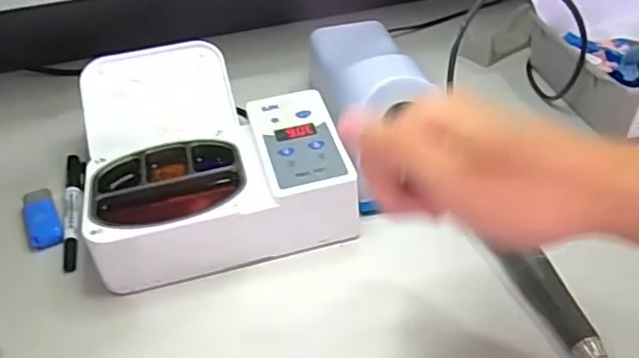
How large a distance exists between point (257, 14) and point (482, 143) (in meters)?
0.580

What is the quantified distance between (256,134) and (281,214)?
6.5 centimetres

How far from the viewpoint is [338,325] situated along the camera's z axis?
0.371 m

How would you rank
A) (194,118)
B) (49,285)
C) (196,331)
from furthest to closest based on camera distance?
(194,118), (49,285), (196,331)

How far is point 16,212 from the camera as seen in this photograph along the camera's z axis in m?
0.468

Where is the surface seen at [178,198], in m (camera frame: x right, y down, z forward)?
(-0.103, 0.015, 0.417)

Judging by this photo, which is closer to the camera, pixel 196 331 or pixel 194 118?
pixel 196 331

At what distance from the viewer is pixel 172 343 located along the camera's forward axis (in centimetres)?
36.0

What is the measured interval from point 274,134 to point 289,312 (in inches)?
5.21

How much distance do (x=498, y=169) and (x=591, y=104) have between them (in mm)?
316

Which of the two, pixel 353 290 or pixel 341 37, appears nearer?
pixel 353 290

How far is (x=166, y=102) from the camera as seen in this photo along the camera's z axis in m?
0.505

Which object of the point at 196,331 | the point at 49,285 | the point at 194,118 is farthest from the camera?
the point at 194,118

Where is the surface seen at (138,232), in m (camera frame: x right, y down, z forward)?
(-0.121, 0.036, 0.383)

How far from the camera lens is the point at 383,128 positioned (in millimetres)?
263

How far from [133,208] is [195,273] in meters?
0.065

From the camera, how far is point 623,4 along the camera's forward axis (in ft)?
1.868

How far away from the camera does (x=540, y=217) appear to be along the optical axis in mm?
239

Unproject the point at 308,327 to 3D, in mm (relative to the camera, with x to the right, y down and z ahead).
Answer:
(-7, 96, 370)

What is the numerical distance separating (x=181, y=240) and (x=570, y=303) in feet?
0.830

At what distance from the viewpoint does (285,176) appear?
397 millimetres

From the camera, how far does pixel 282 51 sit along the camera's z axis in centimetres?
72.3

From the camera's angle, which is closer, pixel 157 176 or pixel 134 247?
pixel 134 247
